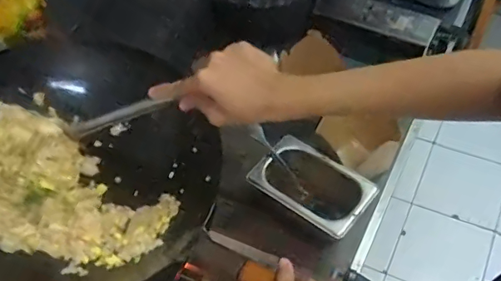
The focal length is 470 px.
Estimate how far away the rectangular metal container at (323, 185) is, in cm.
74.2
